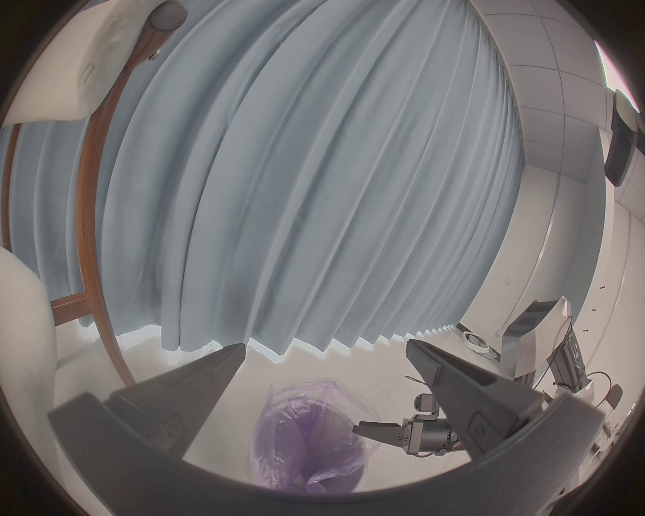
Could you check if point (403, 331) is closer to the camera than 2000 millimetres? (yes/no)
yes
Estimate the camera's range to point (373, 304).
791 millimetres
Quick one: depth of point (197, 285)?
395 millimetres
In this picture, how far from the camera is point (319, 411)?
307 millimetres
